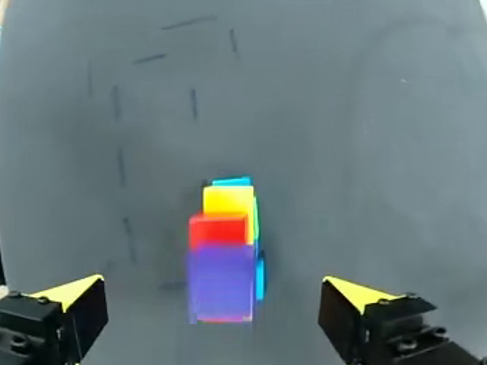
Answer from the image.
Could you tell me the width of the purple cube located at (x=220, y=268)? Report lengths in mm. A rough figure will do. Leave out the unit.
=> 36
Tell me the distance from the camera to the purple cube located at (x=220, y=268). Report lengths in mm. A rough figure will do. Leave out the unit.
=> 155
